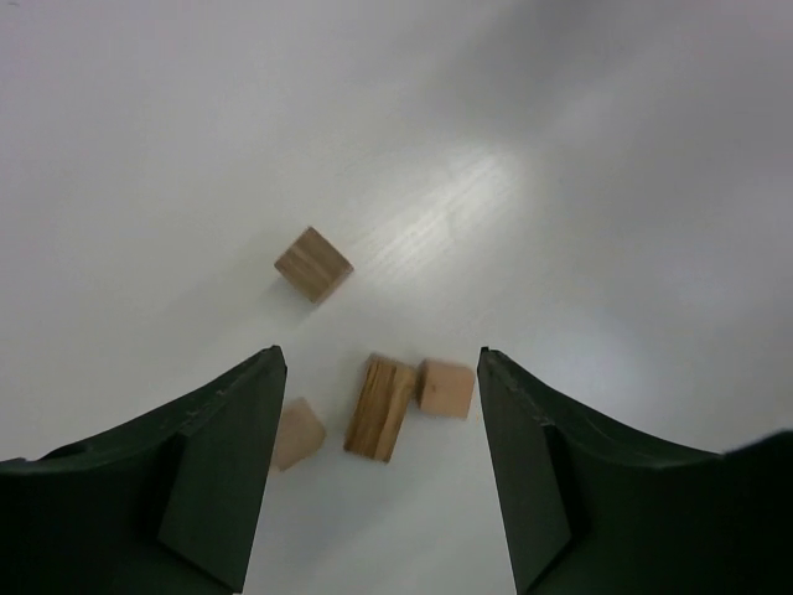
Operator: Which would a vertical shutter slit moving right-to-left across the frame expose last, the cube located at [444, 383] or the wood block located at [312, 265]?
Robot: The wood block
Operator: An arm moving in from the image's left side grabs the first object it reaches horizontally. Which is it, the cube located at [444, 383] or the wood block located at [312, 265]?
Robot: The wood block
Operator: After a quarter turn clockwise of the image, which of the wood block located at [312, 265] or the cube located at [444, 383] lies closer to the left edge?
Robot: The cube
